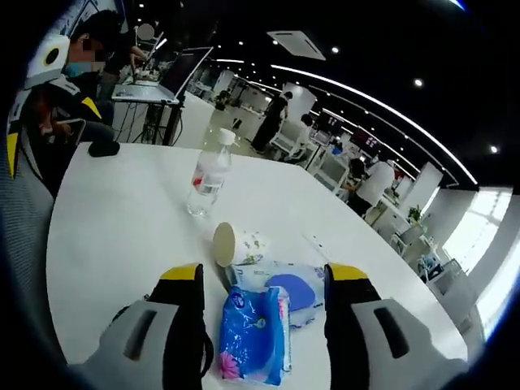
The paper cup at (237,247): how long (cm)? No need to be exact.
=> 9 cm.
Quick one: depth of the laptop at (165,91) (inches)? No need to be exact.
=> 22 in.
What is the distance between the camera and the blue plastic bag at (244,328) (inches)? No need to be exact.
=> 6 in.
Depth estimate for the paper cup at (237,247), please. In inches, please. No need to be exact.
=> 9 in.
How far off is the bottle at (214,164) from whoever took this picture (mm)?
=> 278 mm.
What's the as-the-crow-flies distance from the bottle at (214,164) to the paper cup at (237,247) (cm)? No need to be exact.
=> 14 cm.
